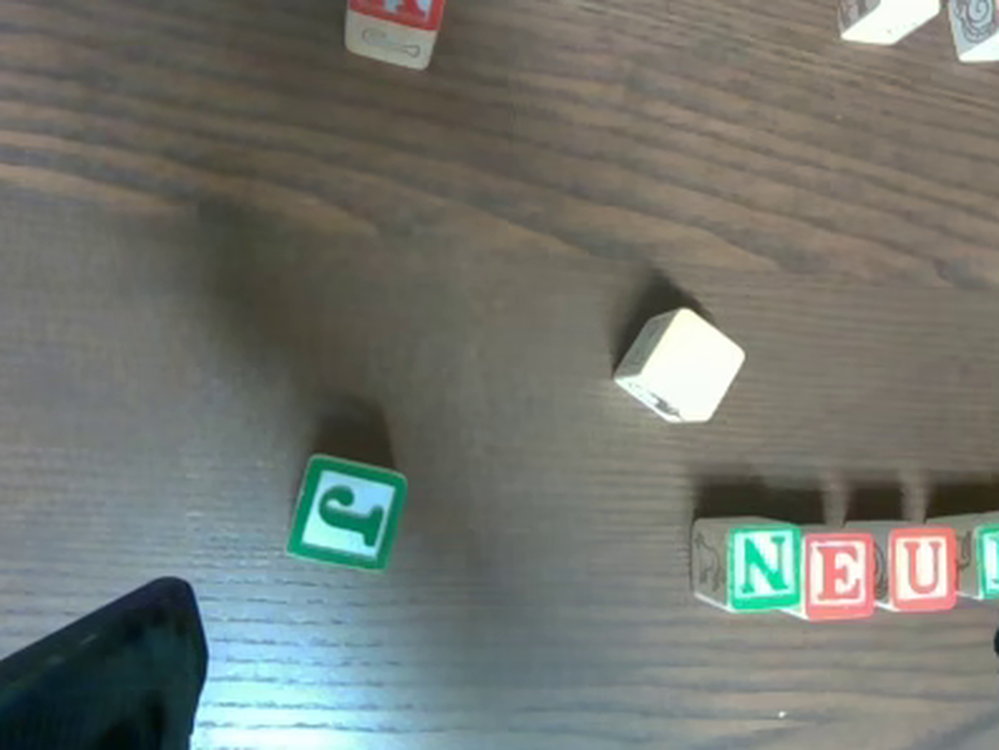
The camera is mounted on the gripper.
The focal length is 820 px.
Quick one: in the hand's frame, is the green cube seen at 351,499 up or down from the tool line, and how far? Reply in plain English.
The up/down offset of the green cube seen at 351,499 from the tool axis, in the tool frame, is 8.1 centimetres down.
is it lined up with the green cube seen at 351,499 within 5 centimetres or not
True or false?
false
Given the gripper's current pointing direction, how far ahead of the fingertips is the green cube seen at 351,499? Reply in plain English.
Only counting the approach direction, the green cube seen at 351,499 is forward of the fingertip plane by 13.1 centimetres.
